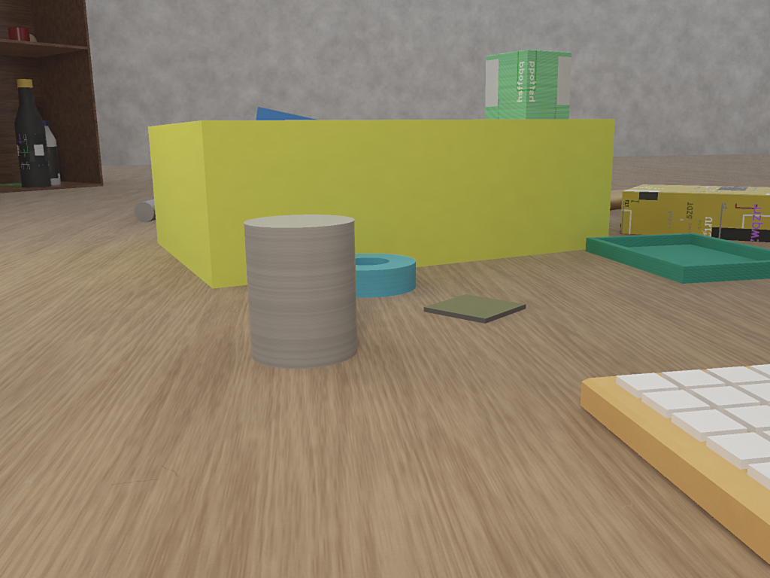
closest to lens, the tile at <474, 308> or the cylinder at <301, 290> = the cylinder
distance from camera to the tray at <685, 254> = 62 centimetres
the point at <395, 433>-the point at <167, 504> closer to camera = the point at <167, 504>
est. distance the point at <735, 282> to the tile at <474, 308> = 21 centimetres
closer to viewer the point at <65, 78> vs the point at <377, 218> = the point at <377, 218>
